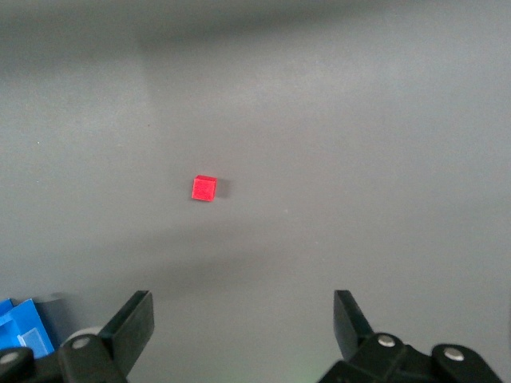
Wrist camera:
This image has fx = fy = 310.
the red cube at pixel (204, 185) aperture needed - 1.5 in
